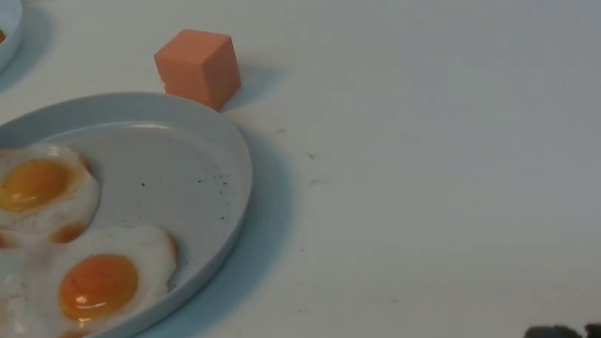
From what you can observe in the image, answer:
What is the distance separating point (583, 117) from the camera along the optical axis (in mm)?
364

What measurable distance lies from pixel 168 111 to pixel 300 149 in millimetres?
84

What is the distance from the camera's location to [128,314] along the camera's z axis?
0.29m

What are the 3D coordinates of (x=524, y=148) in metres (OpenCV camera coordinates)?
(0.118, -0.011, 0.353)

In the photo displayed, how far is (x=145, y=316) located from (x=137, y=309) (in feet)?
0.05

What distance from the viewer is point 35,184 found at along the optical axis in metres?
0.36

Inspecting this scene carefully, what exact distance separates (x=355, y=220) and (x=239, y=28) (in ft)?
0.74

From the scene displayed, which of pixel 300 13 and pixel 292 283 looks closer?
pixel 292 283

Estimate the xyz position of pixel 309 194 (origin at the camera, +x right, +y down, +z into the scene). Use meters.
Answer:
(0.005, 0.013, 0.351)

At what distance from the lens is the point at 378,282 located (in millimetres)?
297

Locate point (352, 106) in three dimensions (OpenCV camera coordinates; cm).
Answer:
(3.2, -3.7, 40.5)

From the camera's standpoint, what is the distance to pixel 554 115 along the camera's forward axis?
0.37 metres

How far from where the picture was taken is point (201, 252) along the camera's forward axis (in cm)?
32.0

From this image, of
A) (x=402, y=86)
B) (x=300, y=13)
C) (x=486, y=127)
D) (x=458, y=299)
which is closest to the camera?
(x=458, y=299)

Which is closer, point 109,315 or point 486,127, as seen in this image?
point 109,315

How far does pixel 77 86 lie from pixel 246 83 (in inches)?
4.73

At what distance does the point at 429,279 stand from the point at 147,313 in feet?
0.40

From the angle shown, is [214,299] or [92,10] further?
[92,10]

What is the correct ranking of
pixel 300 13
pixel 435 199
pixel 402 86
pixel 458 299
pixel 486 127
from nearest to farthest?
pixel 458 299, pixel 435 199, pixel 486 127, pixel 402 86, pixel 300 13

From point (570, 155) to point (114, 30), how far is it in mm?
348

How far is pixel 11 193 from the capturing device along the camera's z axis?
36.1 centimetres

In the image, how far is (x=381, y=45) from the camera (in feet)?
1.49

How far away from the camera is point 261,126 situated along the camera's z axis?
403 mm
